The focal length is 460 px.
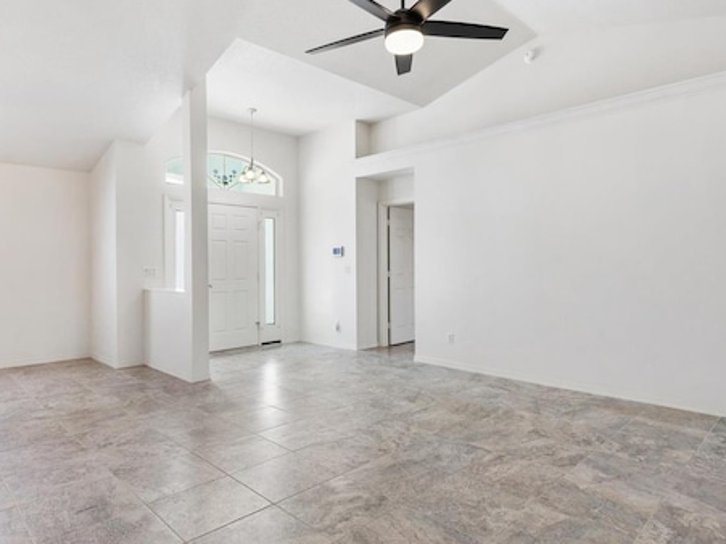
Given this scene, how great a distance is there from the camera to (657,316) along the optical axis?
428cm

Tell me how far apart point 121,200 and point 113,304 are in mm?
1342

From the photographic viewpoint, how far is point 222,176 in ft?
23.4

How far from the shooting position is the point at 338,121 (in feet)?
23.4

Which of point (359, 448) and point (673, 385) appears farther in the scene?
point (673, 385)

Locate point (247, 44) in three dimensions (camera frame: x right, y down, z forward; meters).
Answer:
(-1.17, -2.30, 4.64)

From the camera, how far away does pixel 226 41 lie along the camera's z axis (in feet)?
14.3

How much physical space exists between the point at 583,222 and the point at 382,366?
9.50 ft

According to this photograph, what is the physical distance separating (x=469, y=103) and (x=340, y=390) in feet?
12.9

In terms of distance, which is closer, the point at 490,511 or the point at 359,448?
the point at 490,511

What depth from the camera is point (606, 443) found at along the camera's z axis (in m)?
3.40

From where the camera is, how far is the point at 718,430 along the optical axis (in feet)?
11.9

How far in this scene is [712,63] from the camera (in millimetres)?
4250

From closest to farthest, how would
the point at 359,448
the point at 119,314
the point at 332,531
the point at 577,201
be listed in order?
the point at 332,531
the point at 359,448
the point at 577,201
the point at 119,314

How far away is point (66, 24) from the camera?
3612 millimetres

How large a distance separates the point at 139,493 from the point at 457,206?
447cm

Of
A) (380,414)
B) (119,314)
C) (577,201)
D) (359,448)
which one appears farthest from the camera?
(119,314)

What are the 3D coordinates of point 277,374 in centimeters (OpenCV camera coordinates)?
(-103, 123, 553)

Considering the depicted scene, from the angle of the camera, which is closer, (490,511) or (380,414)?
(490,511)

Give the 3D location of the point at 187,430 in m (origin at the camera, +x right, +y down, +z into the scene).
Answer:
(-1.40, 1.26, 3.65)

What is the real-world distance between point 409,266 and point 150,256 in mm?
3997

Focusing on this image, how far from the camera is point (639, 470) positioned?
9.68 ft

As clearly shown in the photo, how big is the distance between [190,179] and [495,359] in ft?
13.1
